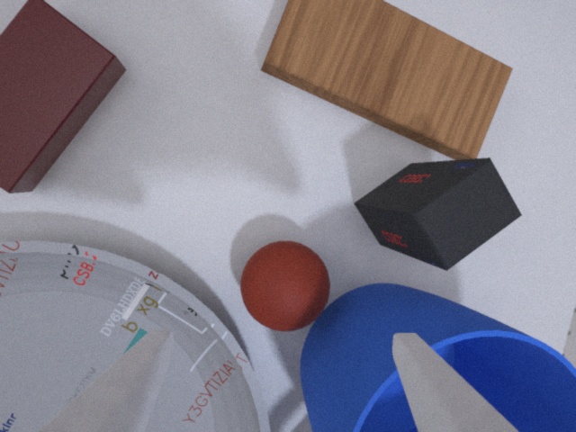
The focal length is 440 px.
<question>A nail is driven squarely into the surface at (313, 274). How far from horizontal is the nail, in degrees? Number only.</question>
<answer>52</answer>
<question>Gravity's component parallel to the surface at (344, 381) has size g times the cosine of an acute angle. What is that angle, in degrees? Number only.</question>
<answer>1</answer>
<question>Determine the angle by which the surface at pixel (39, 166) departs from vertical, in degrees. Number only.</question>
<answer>0</answer>
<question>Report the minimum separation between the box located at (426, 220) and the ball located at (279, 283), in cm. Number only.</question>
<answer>3</answer>
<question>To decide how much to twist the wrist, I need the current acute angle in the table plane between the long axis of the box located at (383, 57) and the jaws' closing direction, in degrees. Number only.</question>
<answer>21</answer>
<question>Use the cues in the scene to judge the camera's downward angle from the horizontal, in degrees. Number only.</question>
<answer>79</answer>
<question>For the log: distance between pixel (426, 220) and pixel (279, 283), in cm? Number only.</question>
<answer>6</answer>
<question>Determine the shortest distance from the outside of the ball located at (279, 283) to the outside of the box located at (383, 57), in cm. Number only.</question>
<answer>7</answer>
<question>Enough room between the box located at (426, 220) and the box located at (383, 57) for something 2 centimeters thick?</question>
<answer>no</answer>
